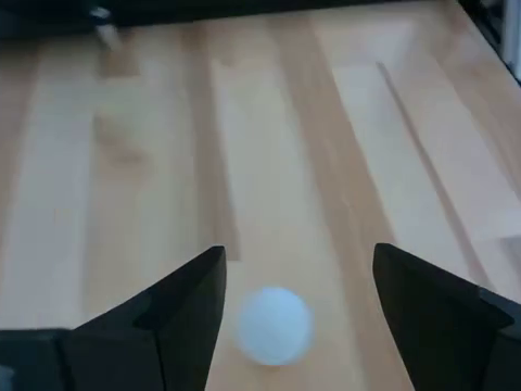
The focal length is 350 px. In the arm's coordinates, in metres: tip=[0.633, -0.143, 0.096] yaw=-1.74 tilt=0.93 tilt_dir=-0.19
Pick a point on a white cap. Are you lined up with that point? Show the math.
White cap: at (275, 324)
Where the gripper would land if lowered vertically: (292, 287)
Error right in the image ≈ -0.007 m
Error up in the image ≈ -0.013 m
Image right, in the arm's axes = (cos(yaw), sin(yaw)) = (cos(-1.74), sin(-1.74)) = (-0.168, -0.986)
Image up, in the arm's axes = (-sin(yaw), cos(yaw)) = (0.986, -0.168)
Move = error right × image right + error up × image up = -0.007 × (-0.168, -0.986) + (-0.013) × (0.986, -0.168) = (-0.012, 0.009) m
Goal = tip + move = (0.633, -0.143) + (-0.012, 0.009) = (0.621, -0.134) m
Length of the move = √((-0.012)² + 0.009²) = 0.015 m
Lined up (within 0.02 m)? 0.015 < 0.02, so yes
